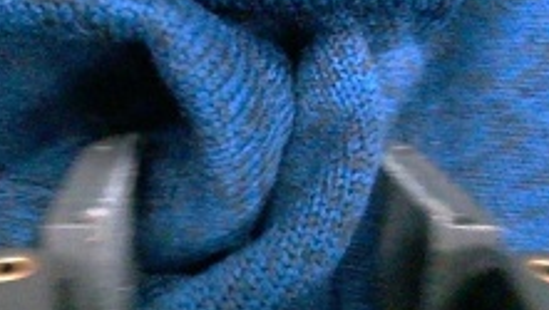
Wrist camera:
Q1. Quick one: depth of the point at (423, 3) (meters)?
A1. 0.092 meters

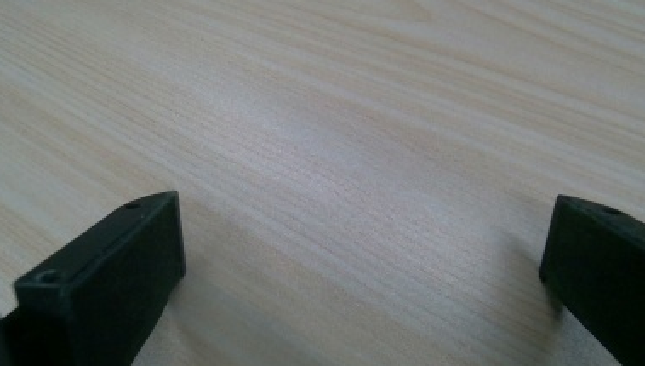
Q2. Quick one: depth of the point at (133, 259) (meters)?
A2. 0.063 meters

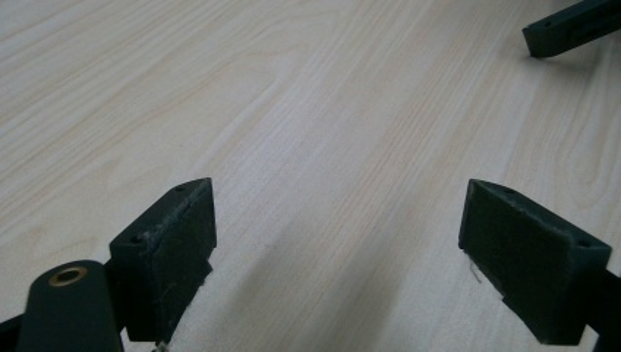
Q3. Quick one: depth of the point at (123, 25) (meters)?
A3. 0.189 meters

